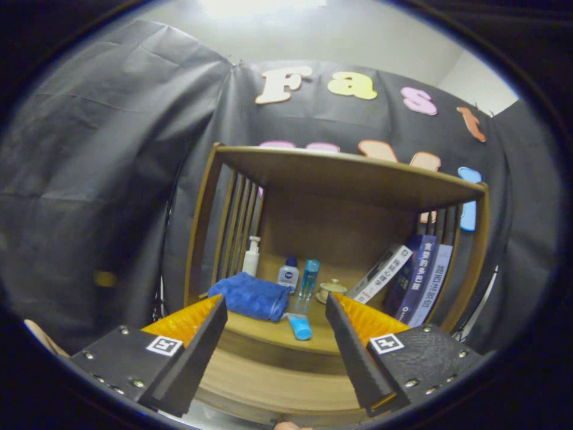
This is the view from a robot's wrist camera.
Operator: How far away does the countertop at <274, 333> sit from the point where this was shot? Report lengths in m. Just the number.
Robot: 0.314
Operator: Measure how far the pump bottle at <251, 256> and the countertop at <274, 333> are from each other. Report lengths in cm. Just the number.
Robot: 29.0
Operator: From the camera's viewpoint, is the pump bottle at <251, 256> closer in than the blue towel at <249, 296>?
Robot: no
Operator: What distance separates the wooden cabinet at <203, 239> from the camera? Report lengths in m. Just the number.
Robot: 0.359
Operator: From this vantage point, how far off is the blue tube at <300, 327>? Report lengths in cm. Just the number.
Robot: 30.9
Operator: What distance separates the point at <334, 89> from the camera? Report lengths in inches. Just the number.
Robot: 29.9
